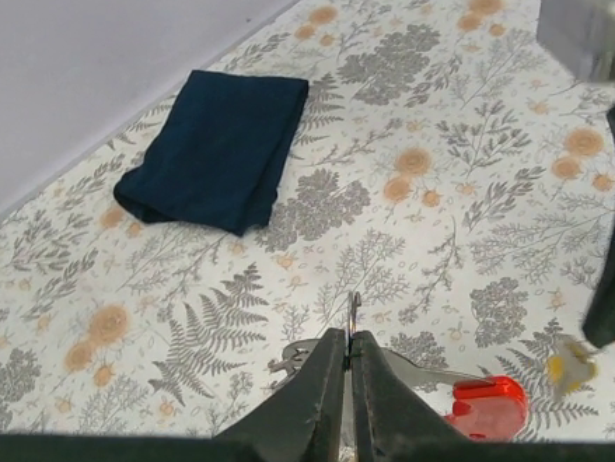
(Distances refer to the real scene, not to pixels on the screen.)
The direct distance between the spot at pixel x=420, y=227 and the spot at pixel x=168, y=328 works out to 27.4 cm.
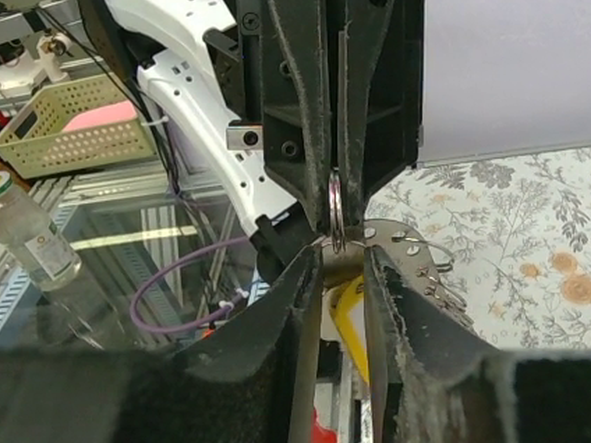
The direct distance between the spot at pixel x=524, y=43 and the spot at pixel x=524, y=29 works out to 2.0 cm.
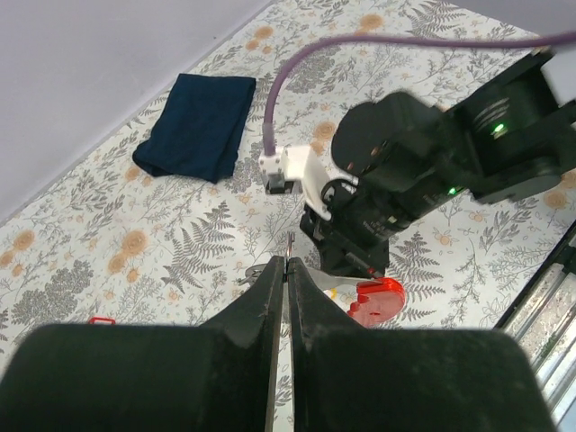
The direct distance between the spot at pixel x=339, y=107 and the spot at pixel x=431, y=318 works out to 37.3 cm.
